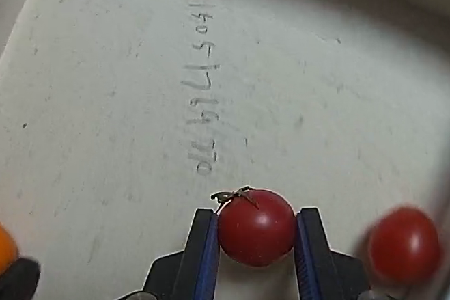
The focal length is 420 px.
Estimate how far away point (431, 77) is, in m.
0.136
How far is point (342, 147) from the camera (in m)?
0.139
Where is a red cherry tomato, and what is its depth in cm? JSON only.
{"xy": [256, 236], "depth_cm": 11.2}
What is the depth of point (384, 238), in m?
0.119
